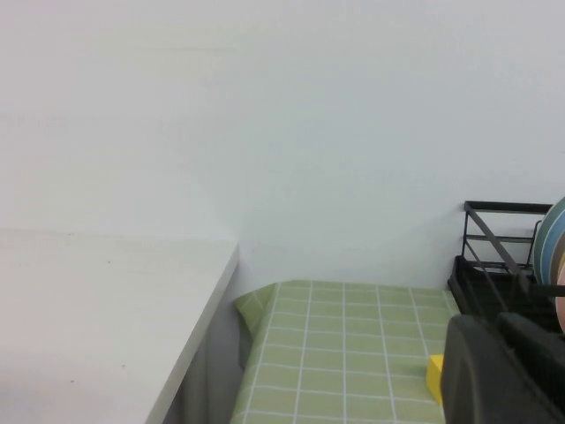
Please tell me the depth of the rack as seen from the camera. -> Seen from the camera, the rack lies at a depth of 64.9 centimeters.
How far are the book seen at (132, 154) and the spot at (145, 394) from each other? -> I can't find the book in this picture.
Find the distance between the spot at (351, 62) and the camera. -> The estimated depth of the spot at (351, 62) from the camera is 72.3 centimeters.
